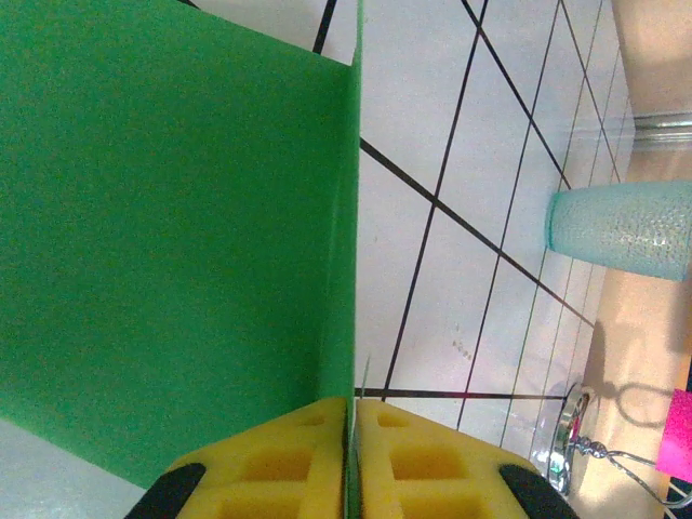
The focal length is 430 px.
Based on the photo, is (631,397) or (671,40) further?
(631,397)

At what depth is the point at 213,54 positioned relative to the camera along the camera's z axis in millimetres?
115

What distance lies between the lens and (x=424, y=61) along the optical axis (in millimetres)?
196

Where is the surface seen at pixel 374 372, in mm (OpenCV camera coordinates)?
(14, 52, 202)

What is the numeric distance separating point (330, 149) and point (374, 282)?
0.069 meters

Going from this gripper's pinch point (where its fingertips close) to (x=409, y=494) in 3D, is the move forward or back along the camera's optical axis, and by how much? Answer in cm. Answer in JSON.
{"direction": "back", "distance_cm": 3.6}

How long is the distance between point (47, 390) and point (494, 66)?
262 millimetres

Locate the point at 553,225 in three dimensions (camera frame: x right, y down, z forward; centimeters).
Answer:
(17.6, -3.1, 35.8)

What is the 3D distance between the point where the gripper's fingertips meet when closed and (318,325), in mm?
53

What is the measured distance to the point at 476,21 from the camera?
22.7 centimetres

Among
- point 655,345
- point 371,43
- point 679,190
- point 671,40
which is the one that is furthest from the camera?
point 655,345

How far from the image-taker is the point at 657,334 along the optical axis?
1.981ft

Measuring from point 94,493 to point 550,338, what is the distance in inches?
16.44

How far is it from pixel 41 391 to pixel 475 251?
22.8 centimetres

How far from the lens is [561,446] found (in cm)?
49.8

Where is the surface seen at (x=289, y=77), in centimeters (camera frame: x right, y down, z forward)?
(-1.7, -5.7, 13.1)

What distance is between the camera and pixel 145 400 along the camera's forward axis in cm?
11.3

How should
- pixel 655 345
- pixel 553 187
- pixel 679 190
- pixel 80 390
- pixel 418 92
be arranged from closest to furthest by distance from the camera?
pixel 80 390
pixel 418 92
pixel 679 190
pixel 553 187
pixel 655 345

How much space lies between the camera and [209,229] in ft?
0.393

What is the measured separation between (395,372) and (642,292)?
0.583 metres

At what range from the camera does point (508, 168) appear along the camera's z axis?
11.26 inches

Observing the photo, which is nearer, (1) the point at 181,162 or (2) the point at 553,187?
(1) the point at 181,162

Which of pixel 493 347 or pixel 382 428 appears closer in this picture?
pixel 382 428

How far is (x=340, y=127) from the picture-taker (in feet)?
0.481

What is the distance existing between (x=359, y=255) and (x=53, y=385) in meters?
0.115

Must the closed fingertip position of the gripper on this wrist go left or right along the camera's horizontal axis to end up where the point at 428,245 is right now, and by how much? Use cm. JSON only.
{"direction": "right", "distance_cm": 4.2}

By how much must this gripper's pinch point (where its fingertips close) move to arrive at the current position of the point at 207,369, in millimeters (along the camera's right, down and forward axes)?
(-41, -3, 29)
